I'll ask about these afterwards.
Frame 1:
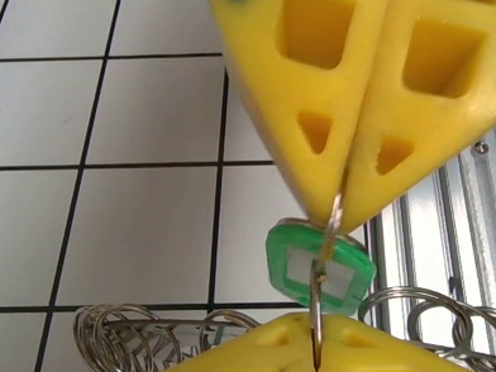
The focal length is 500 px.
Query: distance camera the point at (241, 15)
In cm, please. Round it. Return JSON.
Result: {"estimate_cm": 7}
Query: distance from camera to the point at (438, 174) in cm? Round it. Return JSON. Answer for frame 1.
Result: {"estimate_cm": 34}
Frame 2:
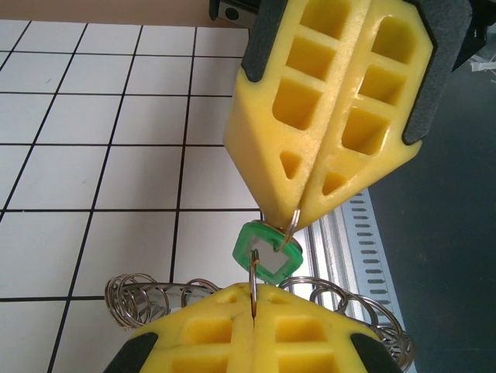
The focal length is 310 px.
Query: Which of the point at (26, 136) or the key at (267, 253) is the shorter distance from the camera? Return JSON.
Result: {"estimate": "key at (267, 253)"}
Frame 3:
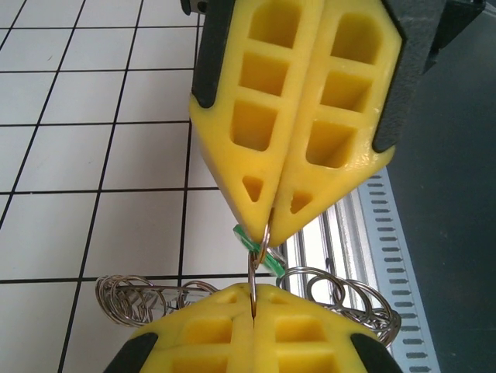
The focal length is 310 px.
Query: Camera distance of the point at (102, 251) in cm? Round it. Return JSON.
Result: {"estimate_cm": 32}
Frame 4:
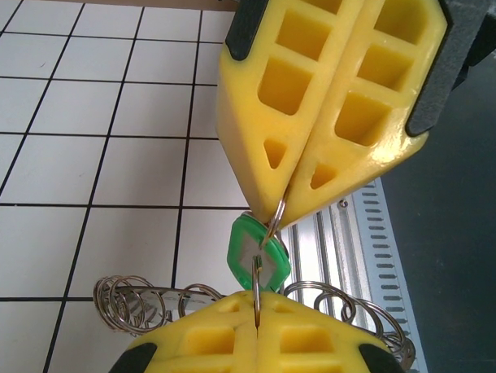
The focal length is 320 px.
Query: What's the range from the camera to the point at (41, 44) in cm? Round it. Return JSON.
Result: {"estimate_cm": 49}
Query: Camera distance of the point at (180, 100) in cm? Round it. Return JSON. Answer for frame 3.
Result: {"estimate_cm": 42}
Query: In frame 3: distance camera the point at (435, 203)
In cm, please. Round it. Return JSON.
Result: {"estimate_cm": 35}
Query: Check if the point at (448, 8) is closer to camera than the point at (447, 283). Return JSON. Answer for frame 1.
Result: {"estimate": true}
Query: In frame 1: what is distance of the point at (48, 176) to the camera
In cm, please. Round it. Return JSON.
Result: {"estimate_cm": 37}
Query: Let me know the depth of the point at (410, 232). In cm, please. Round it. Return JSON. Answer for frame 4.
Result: {"estimate_cm": 36}
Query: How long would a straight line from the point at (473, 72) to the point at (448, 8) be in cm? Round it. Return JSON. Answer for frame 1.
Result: {"estimate_cm": 1}
